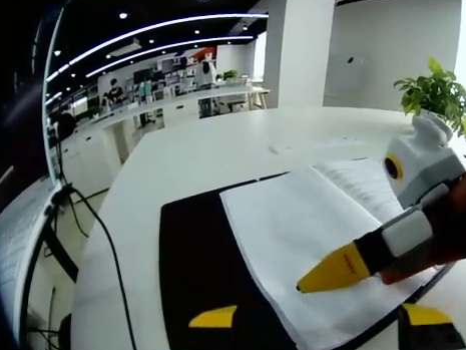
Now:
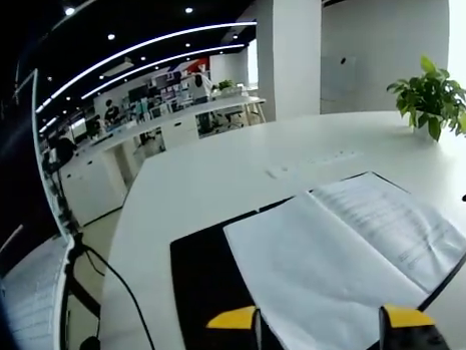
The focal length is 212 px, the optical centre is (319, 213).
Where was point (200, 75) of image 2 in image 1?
[208, 62]
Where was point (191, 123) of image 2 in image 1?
[194, 108]
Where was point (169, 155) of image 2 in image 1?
[170, 131]
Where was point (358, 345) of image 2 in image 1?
[363, 319]
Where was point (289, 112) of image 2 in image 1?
[291, 104]
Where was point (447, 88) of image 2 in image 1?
[452, 90]
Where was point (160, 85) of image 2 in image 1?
[166, 69]
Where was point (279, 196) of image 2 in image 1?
[281, 169]
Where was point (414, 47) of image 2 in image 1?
[422, 52]
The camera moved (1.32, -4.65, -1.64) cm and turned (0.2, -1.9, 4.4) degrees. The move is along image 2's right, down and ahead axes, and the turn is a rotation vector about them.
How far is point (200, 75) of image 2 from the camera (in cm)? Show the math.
In image 1: (208, 62)
Lens distortion: too large to triangulate
Estimated depth ~ 310.7 cm
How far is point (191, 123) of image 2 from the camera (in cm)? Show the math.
In image 1: (194, 108)
Lens distortion: too large to triangulate
Estimated depth ~ 178.5 cm
